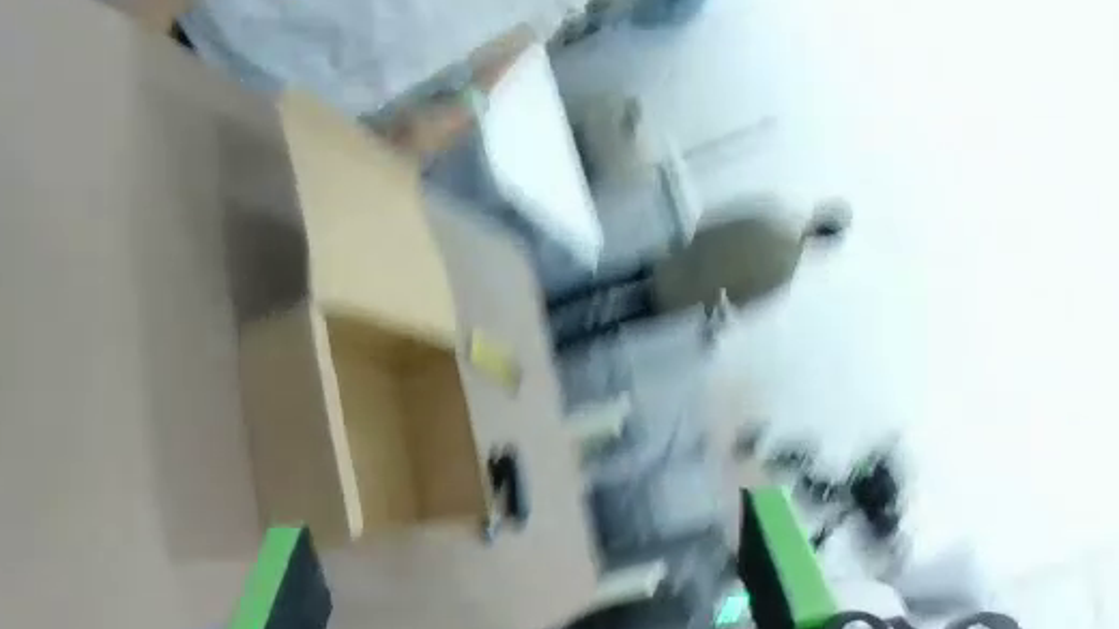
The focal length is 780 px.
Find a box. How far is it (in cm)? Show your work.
Position in the image: (402, 458)
Endpoints: (314, 102), (379, 531)
Span in pixels = √((379 - 314)² + (531 - 102)²) = 434 px
True span ≈ 40.9 cm
Depth = focal length × true span / span in pixels = 780 × 40.9 / 434 = 73.5 cm
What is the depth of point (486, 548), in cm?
89.2
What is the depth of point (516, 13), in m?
0.802
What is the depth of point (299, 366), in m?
0.579
